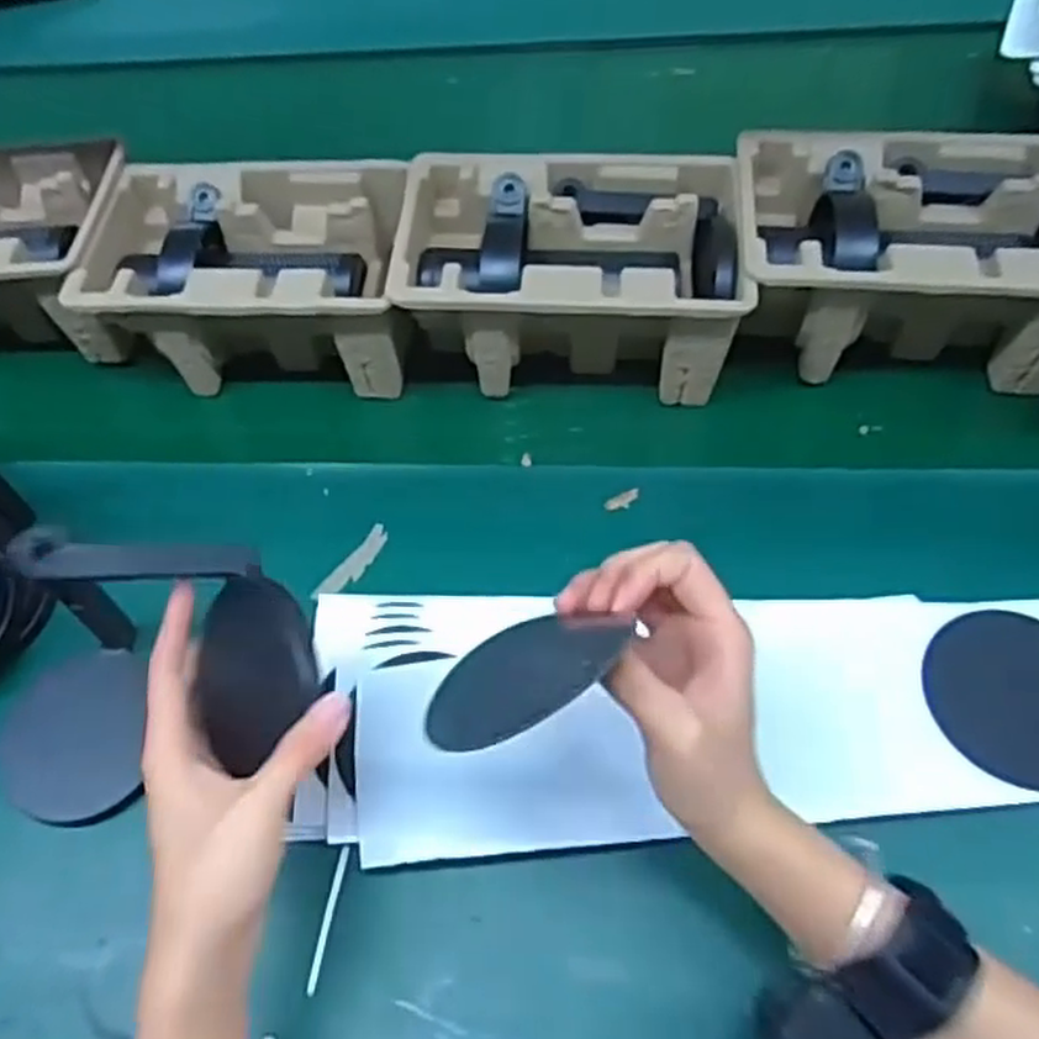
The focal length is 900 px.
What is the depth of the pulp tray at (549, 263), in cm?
62.7
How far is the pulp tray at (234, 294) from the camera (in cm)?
65.3
